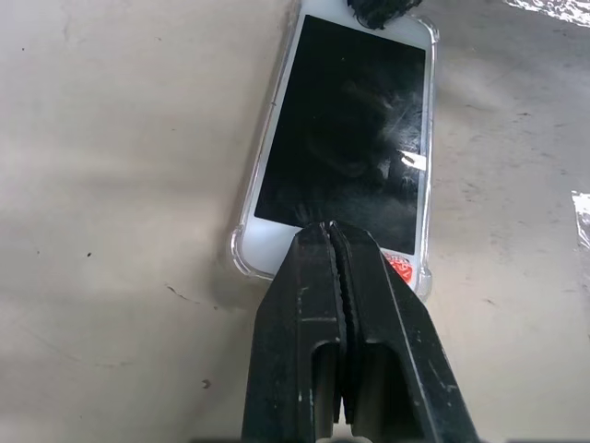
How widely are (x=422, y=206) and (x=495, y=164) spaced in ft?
0.144

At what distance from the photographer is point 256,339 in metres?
0.061

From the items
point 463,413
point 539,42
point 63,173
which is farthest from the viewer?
point 539,42

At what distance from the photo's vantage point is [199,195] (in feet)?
0.370

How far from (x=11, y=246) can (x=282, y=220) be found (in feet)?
0.249

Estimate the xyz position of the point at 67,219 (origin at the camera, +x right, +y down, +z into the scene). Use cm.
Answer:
(-6.6, -0.1, 10.5)

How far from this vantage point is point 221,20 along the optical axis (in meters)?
0.139

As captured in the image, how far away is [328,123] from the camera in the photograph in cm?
11.6

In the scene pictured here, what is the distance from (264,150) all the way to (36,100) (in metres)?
0.077

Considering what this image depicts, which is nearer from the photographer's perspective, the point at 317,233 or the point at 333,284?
the point at 333,284

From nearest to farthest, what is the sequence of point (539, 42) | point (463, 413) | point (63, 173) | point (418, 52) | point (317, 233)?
point (463, 413) < point (317, 233) < point (63, 173) < point (418, 52) < point (539, 42)

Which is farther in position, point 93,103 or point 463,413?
point 93,103

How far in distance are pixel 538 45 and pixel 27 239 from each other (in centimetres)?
21.2

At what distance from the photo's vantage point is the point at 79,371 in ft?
0.303

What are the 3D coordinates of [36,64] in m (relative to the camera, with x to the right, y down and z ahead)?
(-0.087, -0.053, 0.121)

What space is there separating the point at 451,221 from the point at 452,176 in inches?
0.69

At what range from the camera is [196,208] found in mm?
111

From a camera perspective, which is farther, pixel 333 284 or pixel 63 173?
pixel 63 173

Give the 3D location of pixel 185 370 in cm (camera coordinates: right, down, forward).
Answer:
(-2.9, 4.0, 9.6)

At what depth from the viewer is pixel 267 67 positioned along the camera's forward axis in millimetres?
133

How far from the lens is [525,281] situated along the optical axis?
11.9 centimetres

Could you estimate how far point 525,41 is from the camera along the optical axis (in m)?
0.162

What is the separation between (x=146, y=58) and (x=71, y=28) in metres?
0.029
